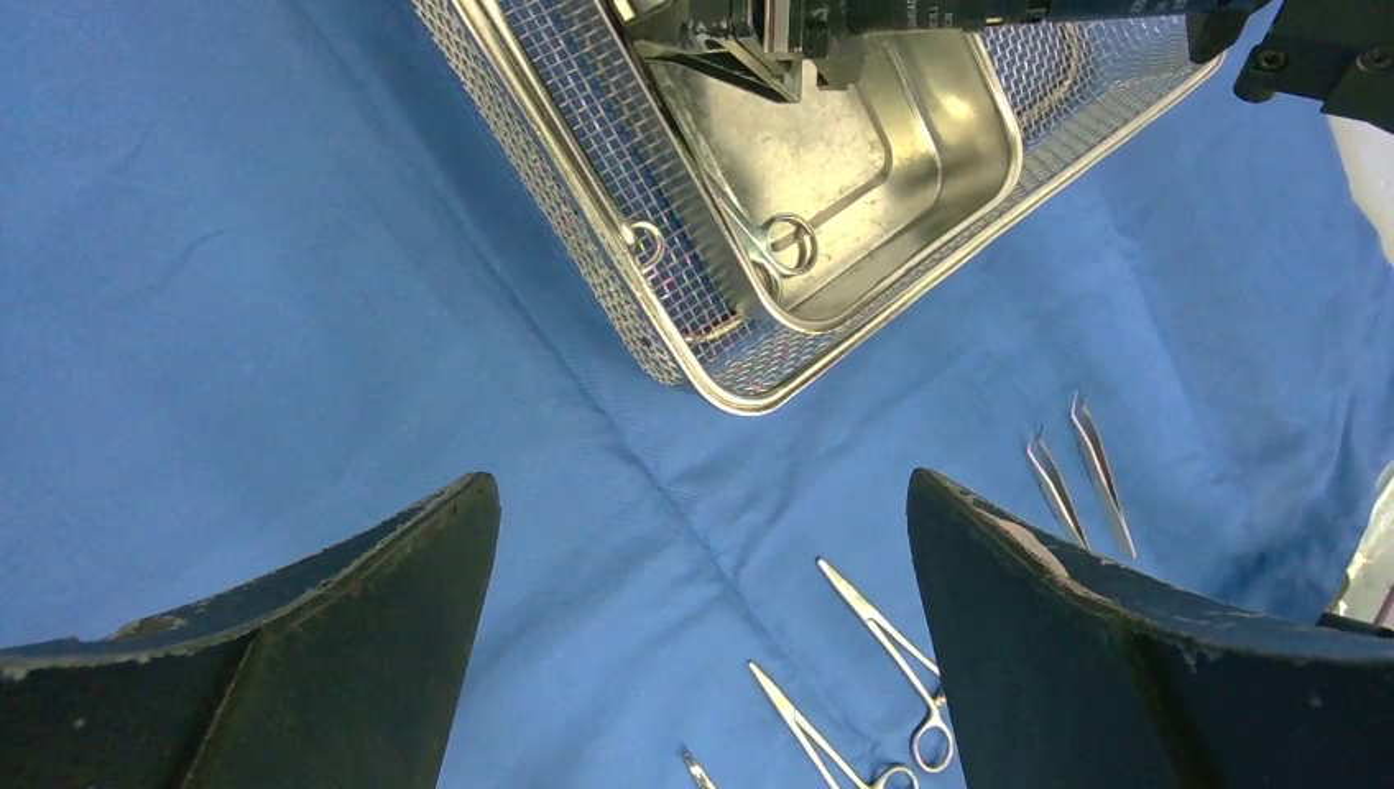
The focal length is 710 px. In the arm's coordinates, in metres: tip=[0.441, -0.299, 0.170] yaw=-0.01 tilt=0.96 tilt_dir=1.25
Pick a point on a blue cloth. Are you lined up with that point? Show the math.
Blue cloth: pixel (306, 336)
Spot straight below the gripper: (555, 446)
Gap right in the image ≈ -0.088 m
Gap up in the image ≈ 0.042 m
Image right, in the arm's axes = (cos(yaw), sin(yaw)) = (cos(-0.01), sin(-0.01)) = (1.000, -0.010)
Image up, in the arm's axes = (-sin(yaw), cos(yaw)) = (0.010, 1.000)
Move = gap right × image right + gap up × image up = -0.088 × (1.000, -0.010) + 0.042 × (0.010, 1.000) = (-0.088, 0.043) m
Target = tip + move = (0.441, -0.299) + (-0.088, 0.043) = (0.353, -0.256) m
Distance to move = √((-0.088)² + 0.043²) = 0.098 m
Lined up (within 0.02 m)? 0.098 ≥ 0.02, so no
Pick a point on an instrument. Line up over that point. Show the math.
Instrument: pixel (863, 609)
Spot straight below the gripper: (555, 446)
Gap right in the image ≈ 0.154 m
Gap up in the image ≈ -0.084 m
Image right, in the arm's axes = (cos(yaw), sin(yaw)) = (cos(-0.01), sin(-0.01)) = (1.000, -0.010)
Image up, in the arm's axes = (-sin(yaw), cos(yaw)) = (0.010, 1.000)
Move = gap right × image right + gap up × image up = 0.154 × (1.000, -0.010) + (-0.084) × (0.010, 1.000) = (0.153, -0.086) m
Target = tip + move = (0.441, -0.299) + (0.153, -0.086) = (0.594, -0.385) m
Distance to move = √(0.153² + (-0.086)²) = 0.176 m
Lined up before the move (within 0.02 m)? 0.176 ≥ 0.02, so no
